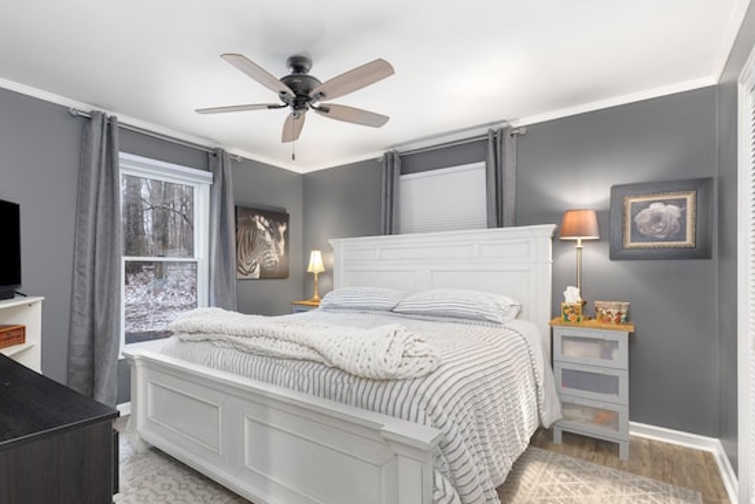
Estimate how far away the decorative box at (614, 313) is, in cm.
285.5
